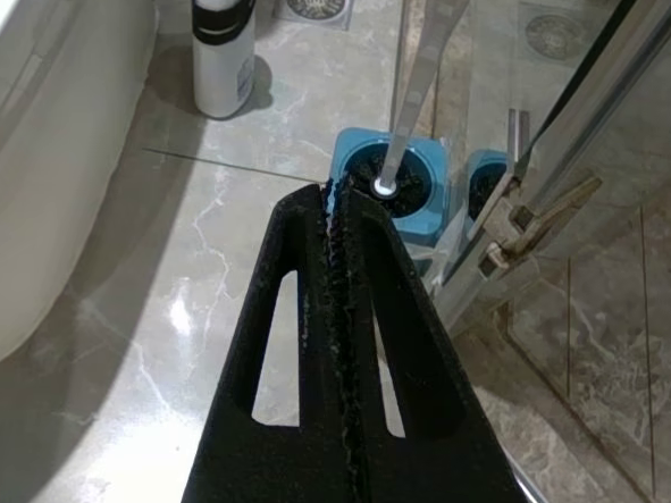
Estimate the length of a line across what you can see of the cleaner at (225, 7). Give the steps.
Actual span ~ 6.1 cm
Endpoints: (192, 7), (254, 7)
Span in the image = 254 - 192 = 62 px
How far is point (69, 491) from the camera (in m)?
0.667
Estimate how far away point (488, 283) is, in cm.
52.0
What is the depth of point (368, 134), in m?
0.656
